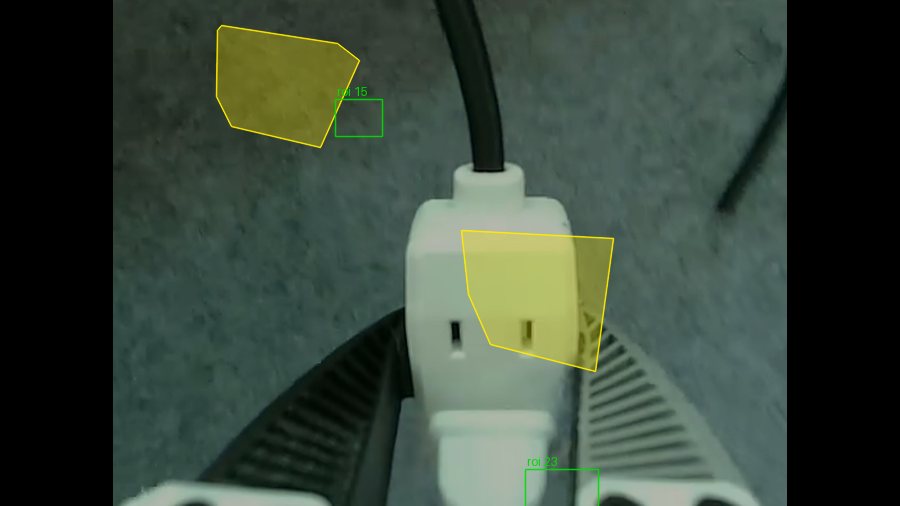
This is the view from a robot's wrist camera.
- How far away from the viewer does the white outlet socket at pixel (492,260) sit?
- Around 0.114 m.
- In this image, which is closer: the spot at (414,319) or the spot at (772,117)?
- The spot at (414,319).
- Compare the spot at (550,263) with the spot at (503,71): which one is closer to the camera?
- The spot at (550,263).
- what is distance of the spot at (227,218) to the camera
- Around 0.221 m.
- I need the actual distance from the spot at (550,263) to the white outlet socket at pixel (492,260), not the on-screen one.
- Around 0.011 m.
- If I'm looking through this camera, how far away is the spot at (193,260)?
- Around 0.220 m.
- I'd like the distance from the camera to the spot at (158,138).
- Around 0.229 m.
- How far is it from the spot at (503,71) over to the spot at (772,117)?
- Around 0.096 m.
